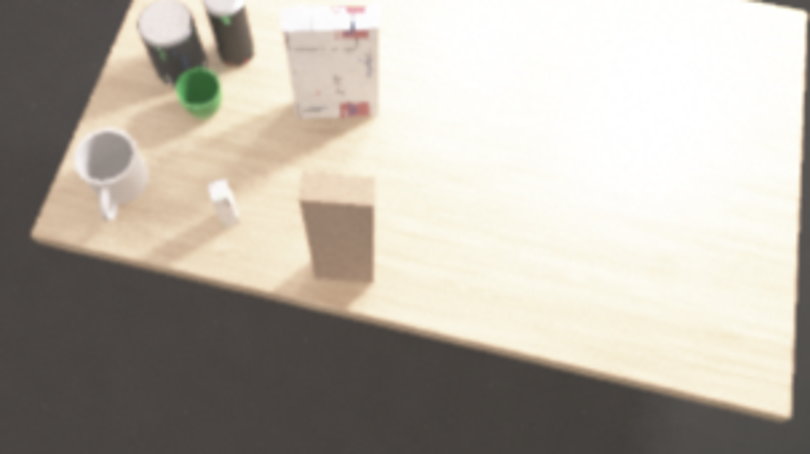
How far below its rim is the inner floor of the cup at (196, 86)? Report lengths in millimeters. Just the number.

49

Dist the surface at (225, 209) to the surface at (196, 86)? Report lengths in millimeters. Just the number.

207

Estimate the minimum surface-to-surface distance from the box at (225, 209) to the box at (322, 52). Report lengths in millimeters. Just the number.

149

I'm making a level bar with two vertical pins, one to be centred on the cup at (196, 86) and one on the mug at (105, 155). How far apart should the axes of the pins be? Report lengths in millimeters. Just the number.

149

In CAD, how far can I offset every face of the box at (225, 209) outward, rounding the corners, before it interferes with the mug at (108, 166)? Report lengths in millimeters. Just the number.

105

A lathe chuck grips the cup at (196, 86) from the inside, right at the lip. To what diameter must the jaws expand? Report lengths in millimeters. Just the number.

55

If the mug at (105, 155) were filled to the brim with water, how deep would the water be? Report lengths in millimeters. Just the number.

67

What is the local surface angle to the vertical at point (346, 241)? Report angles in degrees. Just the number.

0

